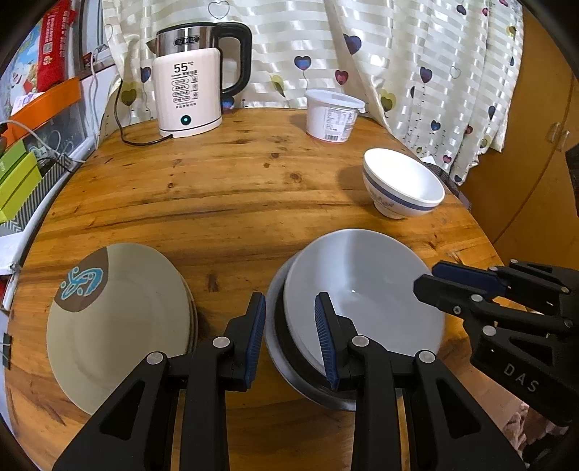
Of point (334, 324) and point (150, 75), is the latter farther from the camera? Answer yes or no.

Yes.

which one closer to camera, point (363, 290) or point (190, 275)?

Point (363, 290) is closer to the camera.

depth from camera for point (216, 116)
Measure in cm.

Approximately 39.5 cm.

